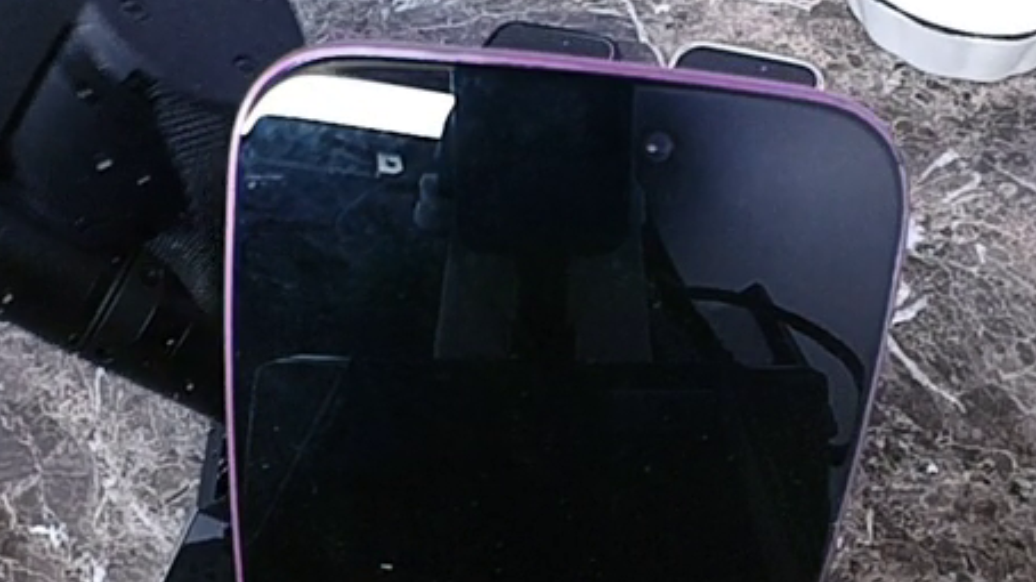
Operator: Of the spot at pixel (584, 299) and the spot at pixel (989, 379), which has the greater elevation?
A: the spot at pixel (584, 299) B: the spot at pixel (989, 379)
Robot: A
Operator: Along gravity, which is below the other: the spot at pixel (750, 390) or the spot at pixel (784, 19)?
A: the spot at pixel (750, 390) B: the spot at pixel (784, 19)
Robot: B
